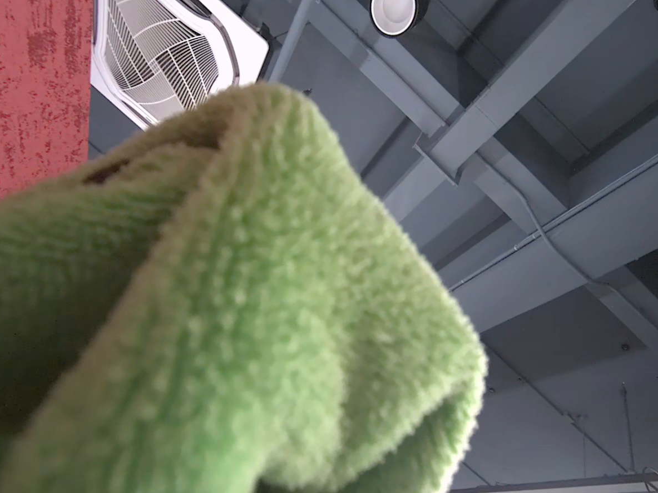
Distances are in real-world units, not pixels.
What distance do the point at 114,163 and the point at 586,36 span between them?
172.4 cm

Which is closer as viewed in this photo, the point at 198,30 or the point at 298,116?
the point at 298,116

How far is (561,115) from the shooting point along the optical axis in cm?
199.7

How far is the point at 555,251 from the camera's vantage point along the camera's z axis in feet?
6.02

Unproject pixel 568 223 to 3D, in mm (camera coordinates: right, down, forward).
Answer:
(1133, -102, 1742)

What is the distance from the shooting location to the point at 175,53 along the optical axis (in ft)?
5.95

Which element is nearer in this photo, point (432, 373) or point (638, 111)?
point (432, 373)

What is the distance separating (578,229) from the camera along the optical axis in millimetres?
1732

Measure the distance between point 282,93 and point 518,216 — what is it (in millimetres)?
2061

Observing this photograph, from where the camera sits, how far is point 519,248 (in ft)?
6.32

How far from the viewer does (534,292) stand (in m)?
2.02

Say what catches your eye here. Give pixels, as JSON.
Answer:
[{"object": "cloth", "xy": [184, 328]}]

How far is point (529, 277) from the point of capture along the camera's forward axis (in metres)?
1.98

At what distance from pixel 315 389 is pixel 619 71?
7.800 ft

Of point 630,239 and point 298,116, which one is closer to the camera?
point 298,116

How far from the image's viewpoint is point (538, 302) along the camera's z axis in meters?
2.03

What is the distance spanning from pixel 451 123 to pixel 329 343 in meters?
1.92

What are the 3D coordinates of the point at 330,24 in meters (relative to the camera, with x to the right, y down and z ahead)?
(0.011, -0.993, 1.810)
